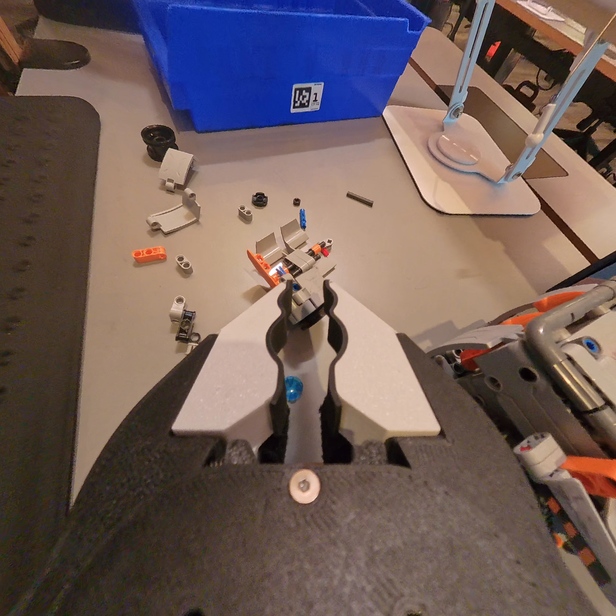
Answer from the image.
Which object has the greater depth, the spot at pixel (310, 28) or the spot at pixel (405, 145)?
The spot at pixel (405, 145).
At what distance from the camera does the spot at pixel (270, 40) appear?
248 mm.
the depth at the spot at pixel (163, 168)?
245 mm.
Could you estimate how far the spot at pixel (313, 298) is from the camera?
169 mm.
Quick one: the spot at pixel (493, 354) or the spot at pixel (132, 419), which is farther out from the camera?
The spot at pixel (493, 354).
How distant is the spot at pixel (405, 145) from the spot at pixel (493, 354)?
344 mm.
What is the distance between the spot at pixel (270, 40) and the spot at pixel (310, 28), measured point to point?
42 mm.
